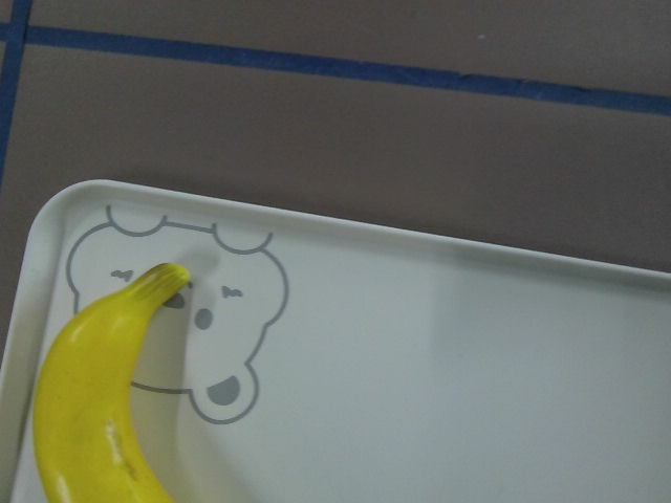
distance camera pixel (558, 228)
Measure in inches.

10.0

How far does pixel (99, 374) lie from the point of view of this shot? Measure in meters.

0.215

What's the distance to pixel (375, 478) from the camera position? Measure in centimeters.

24.6

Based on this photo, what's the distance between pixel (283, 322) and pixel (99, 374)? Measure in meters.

0.087

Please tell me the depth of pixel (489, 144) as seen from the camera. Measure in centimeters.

25.5

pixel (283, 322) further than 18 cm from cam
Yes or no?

yes

